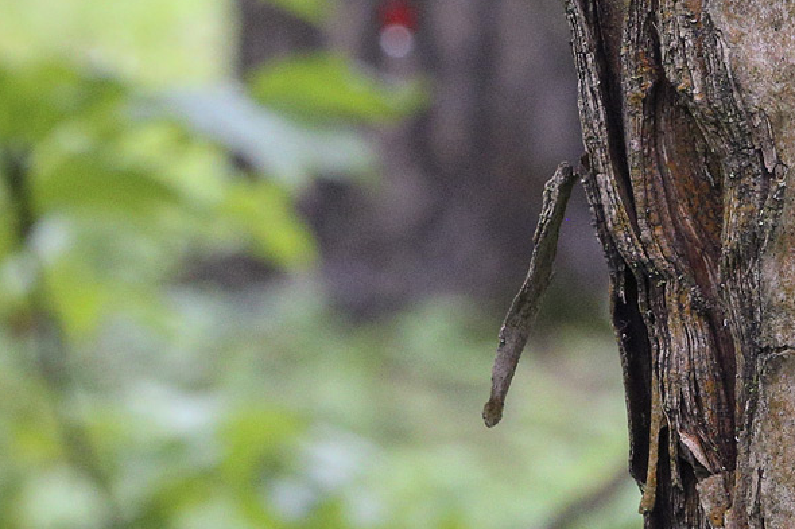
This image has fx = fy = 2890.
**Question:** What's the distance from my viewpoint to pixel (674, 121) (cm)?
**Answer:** 48.9 centimeters

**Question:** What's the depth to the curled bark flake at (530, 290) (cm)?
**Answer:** 49.9 centimeters

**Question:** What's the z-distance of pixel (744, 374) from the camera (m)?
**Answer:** 0.488 meters

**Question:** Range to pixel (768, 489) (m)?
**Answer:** 0.486 meters

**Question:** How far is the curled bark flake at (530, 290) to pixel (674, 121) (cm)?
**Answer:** 3.9 centimeters

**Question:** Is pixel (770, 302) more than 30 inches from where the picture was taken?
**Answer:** no

